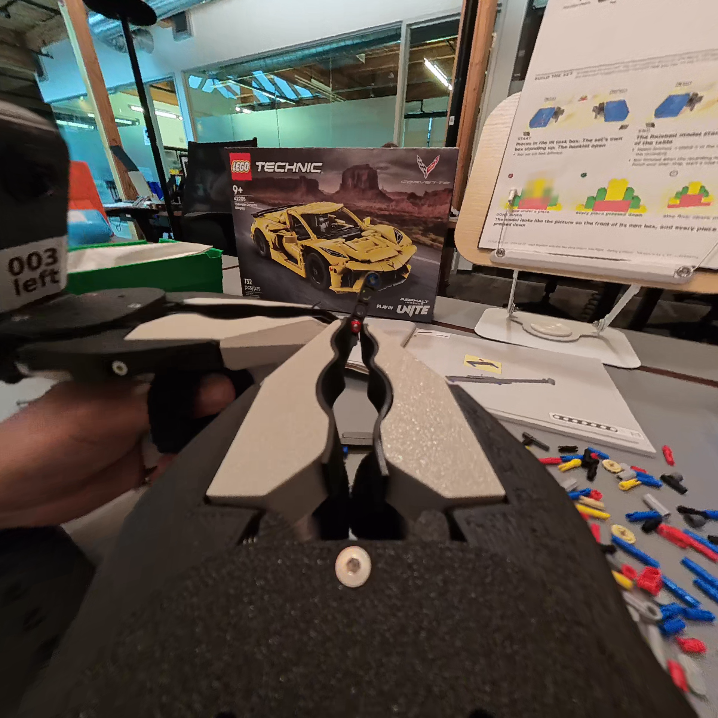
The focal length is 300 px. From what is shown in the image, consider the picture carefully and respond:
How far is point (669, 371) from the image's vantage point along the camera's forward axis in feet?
1.356

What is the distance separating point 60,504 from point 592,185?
59.0 cm

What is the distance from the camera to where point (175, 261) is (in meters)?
0.482

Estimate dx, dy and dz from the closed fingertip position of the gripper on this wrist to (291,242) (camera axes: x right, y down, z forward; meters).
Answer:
(-0.121, -0.194, 0.390)

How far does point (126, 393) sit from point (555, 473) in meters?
0.308

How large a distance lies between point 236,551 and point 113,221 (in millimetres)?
5174

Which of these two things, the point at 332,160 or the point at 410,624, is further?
the point at 332,160

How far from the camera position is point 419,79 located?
373.1 cm

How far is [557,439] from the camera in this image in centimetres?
29.1

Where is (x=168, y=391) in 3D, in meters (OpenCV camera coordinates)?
(-0.087, 0.015, 0.137)

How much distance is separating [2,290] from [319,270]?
445mm

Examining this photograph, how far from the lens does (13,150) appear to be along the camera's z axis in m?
0.117

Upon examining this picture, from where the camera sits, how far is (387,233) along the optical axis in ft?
1.615

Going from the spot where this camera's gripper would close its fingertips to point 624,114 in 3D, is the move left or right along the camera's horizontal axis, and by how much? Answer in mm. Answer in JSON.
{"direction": "right", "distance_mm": 324}

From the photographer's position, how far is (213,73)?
4553mm

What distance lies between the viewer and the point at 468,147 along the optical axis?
225.7 cm

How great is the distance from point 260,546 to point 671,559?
0.914 feet

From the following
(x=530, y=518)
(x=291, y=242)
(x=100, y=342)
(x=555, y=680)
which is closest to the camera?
(x=555, y=680)

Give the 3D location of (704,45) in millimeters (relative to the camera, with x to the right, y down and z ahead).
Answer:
(385, -350, 336)

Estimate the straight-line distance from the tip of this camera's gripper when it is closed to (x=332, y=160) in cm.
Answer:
43.5

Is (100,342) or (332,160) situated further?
(332,160)

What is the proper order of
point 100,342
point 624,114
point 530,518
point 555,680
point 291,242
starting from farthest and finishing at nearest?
1. point 291,242
2. point 624,114
3. point 100,342
4. point 530,518
5. point 555,680

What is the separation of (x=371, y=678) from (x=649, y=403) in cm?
45.2

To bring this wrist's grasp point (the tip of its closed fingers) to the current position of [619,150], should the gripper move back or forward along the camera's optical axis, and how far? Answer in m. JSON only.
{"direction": "forward", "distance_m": 0.217}

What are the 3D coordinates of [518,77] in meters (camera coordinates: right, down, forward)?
(1.584, -2.797, 2.998)

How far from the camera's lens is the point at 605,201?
1.234ft

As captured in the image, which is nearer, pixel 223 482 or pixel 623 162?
pixel 223 482
